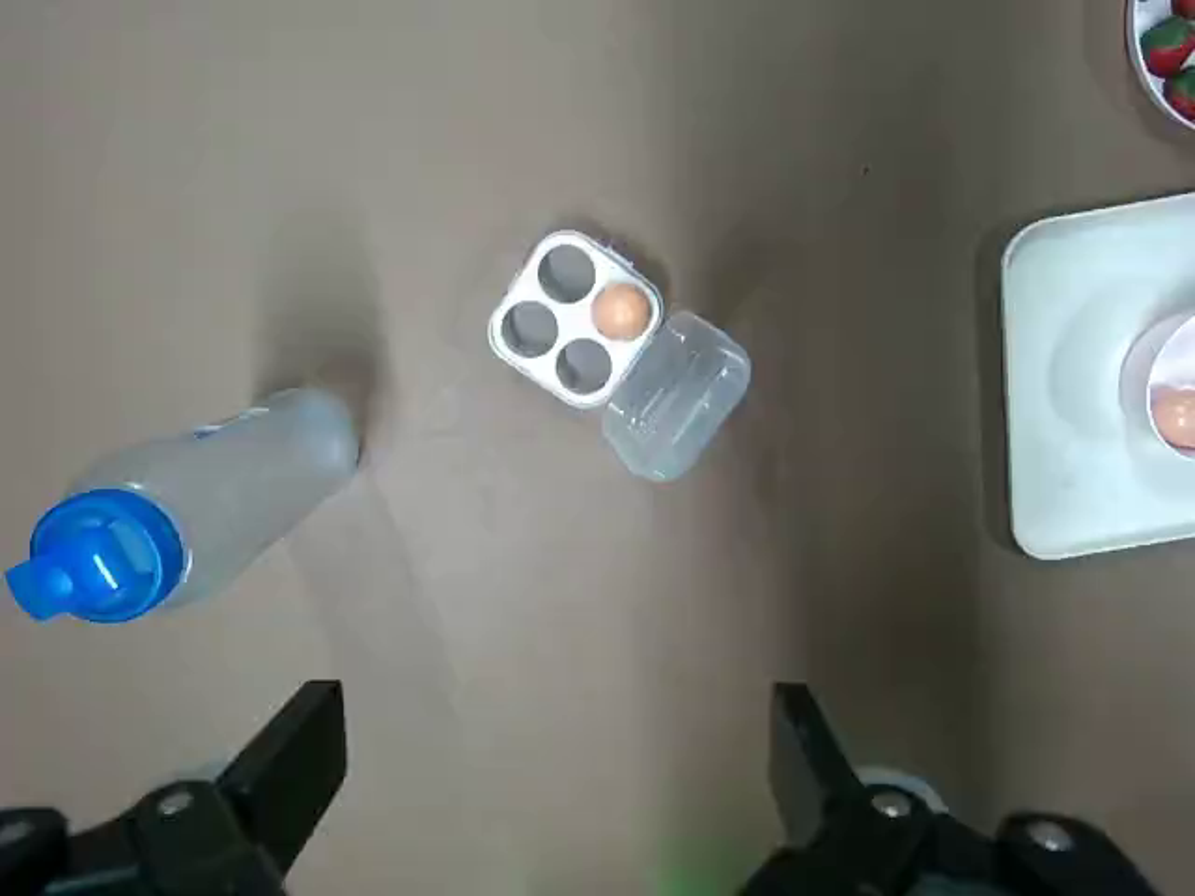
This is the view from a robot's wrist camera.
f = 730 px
Is the small egg carton seen at (546, 335) more than 50 mm in width? Answer: Yes.
Is the brown egg seen at (620, 312) more than 81 mm in width? Answer: No.
Is the egg box seen at (669, 381) more than 130 mm in width? Answer: No.
Measure the egg box seen at (669, 381) to the blue-capped bottle seen at (168, 518), straight line. In mm, please. A rough figure will do. Just the number. Answer: 305
